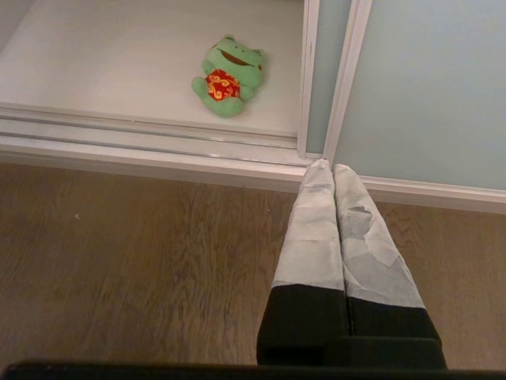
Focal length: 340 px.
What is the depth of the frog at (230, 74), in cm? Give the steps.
Real size ≈ 16.2 cm
Opposite edges: (212, 111), (245, 45)
Size in the image = √((245 - 212)² + (111 - 45)²) = 74 px
Depth = focal length · real size / size in the image = 340 · 16.2 / 74 = 74.4 cm
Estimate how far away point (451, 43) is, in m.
0.398
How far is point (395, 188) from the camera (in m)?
0.704
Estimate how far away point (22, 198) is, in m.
0.725
